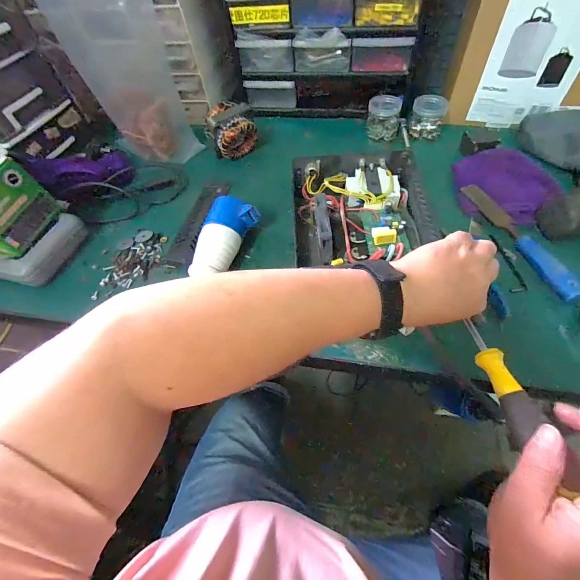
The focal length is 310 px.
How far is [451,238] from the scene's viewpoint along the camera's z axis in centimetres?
29.1

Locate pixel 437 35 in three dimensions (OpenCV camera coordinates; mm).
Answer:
(273, -470, 537)

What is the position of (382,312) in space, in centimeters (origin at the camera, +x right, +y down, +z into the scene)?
(7.4, 1.7, 24.8)

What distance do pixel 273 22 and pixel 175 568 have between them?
0.783 m

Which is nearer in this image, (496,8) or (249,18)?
(496,8)

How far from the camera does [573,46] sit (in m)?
0.477

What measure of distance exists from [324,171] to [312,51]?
1.049 feet

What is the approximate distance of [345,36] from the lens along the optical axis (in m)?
0.559

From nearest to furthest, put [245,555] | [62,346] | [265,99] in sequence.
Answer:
[62,346]
[245,555]
[265,99]

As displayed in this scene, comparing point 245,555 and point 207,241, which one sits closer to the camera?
point 245,555

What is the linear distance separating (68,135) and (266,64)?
435 mm

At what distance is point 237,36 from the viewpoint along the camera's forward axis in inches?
22.99

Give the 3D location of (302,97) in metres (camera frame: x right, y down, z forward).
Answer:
(0.031, -0.441, 0.685)

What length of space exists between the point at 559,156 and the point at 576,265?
254 mm

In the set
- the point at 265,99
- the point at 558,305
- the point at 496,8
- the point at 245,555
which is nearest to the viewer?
the point at 245,555

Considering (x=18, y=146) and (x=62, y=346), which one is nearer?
(x=62, y=346)

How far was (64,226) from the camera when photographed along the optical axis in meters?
0.503

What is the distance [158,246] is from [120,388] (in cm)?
39.0

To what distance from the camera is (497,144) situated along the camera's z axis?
21.17 inches

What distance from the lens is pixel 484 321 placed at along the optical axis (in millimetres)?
391

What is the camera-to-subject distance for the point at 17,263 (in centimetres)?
47.1

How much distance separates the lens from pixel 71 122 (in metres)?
0.637

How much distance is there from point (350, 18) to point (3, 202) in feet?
2.079
